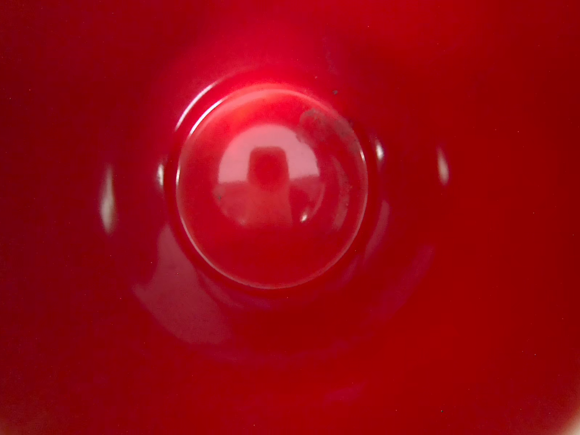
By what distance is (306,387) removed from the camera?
8.5 centimetres

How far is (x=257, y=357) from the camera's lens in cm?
9.2

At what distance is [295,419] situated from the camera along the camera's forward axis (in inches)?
2.36

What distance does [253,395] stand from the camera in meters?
0.07

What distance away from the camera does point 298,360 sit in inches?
3.69

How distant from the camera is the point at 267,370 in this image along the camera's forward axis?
0.248ft

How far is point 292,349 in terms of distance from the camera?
0.10m

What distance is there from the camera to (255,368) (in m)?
0.08
